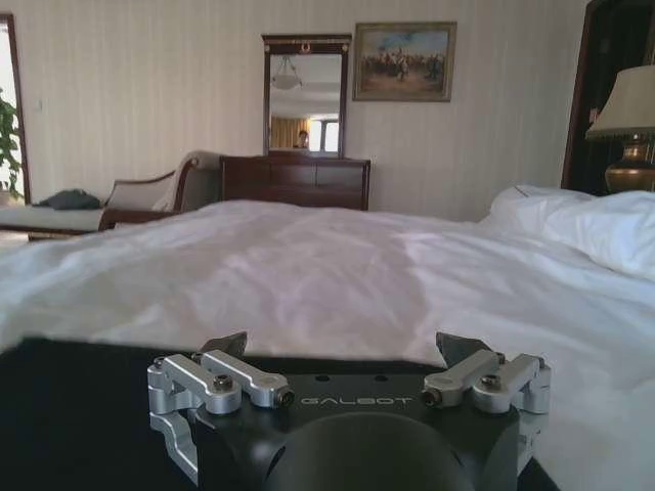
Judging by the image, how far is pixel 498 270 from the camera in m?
0.557

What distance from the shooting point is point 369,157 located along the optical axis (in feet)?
11.261

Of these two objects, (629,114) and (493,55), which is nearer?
(629,114)

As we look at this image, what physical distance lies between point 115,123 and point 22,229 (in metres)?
1.221

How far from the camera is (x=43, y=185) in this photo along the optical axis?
3.825 meters

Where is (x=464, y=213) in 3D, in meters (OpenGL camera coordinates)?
(1.199, 0.302, -3.411)

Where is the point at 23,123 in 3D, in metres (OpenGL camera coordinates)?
(-2.844, 1.191, -3.756)

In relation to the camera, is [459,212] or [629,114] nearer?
[629,114]

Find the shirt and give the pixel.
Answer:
[82, 408]

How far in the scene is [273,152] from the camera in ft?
11.413

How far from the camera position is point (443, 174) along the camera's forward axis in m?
3.379

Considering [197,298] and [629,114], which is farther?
[629,114]

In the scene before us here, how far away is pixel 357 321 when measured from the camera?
16.97 inches

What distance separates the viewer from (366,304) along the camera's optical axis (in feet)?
1.545

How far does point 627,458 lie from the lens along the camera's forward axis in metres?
0.210

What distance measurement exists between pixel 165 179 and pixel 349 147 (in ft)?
5.445

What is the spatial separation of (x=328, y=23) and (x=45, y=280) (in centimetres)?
342.4

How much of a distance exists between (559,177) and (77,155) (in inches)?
168.53
